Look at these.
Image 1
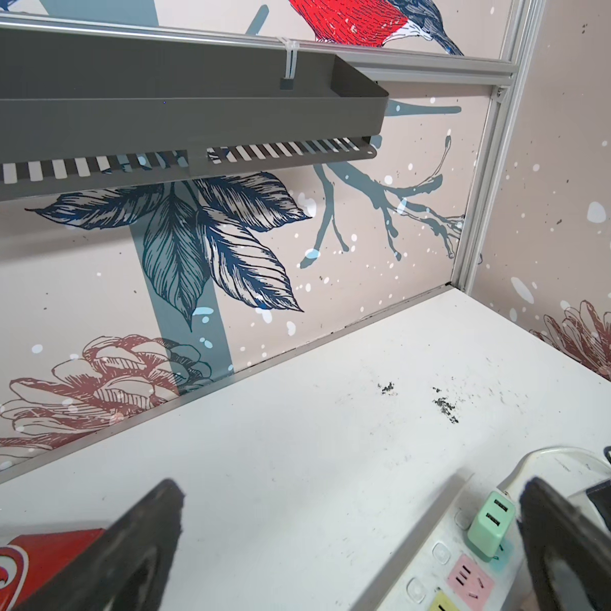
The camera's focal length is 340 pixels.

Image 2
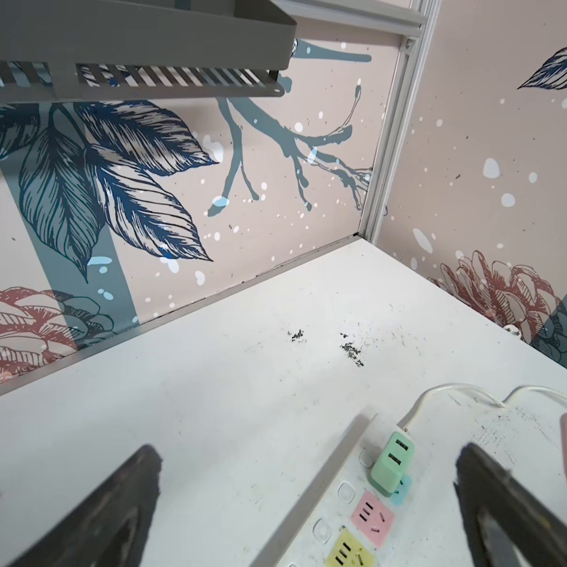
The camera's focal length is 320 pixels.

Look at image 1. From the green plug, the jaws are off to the left as seen in the photo.
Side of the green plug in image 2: right.
